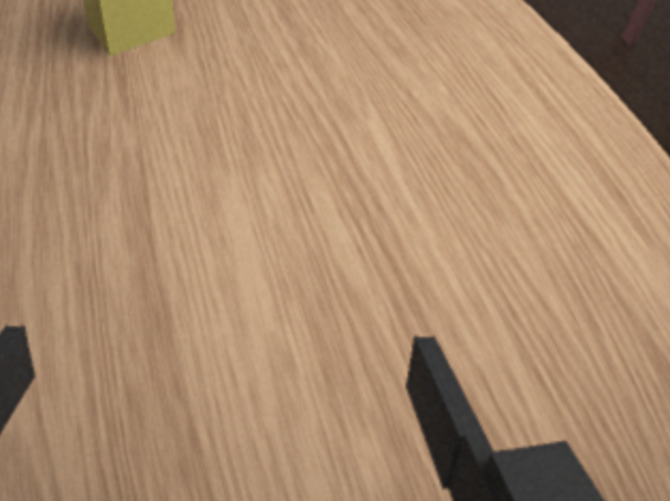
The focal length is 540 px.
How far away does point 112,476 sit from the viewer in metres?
0.21

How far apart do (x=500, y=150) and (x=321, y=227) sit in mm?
142

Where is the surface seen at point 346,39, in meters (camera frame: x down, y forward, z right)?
(-0.164, 0.398, 0.012)

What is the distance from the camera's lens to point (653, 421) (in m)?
0.25

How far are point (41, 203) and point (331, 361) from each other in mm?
186

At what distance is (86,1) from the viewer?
13.66 inches

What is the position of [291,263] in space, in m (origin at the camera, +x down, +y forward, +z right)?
(0.007, 0.280, -0.023)

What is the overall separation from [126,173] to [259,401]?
0.16 m

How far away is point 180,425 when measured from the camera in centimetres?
22.5

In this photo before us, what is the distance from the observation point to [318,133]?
0.34m

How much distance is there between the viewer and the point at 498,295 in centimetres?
28.5

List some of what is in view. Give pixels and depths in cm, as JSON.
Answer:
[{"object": "cube", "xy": [126, 1], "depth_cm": 32.9}]

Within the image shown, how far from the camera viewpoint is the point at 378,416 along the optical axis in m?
0.24

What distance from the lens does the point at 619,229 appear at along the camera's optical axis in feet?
1.06
